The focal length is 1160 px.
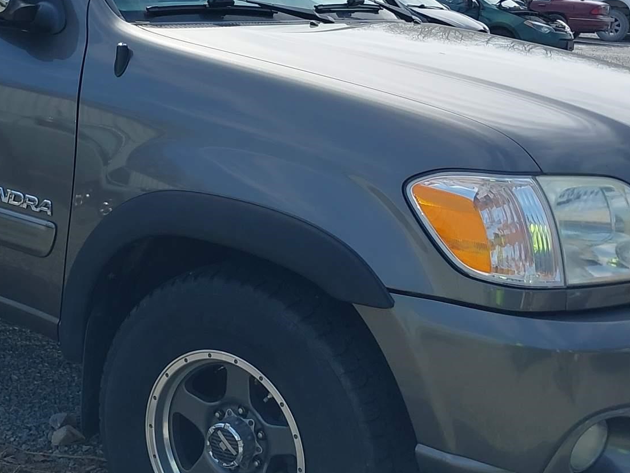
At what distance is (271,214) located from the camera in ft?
8.82

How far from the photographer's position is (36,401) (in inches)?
161

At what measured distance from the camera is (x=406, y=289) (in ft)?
8.43

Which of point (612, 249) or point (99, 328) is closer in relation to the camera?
point (612, 249)

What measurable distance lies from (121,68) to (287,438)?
1038 mm

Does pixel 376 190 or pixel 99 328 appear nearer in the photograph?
pixel 376 190

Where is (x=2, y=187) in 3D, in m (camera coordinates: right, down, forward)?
(-0.88, -0.14, 3.21)

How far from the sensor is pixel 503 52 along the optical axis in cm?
357

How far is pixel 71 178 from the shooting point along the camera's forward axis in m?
3.06

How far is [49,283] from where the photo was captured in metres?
3.19

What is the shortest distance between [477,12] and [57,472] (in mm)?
13560

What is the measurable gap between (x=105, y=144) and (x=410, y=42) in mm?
1006

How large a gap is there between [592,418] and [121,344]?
116 cm

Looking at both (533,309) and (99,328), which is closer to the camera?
(533,309)

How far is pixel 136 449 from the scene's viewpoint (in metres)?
3.02

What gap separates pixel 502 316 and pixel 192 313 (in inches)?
29.5

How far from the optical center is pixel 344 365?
2641 mm

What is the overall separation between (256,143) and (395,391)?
66 cm

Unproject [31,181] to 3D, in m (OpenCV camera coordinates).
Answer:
(-0.78, -0.15, 3.15)

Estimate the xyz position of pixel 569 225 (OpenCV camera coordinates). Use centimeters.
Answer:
(54, -3, 261)

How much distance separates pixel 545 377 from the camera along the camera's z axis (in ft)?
8.29
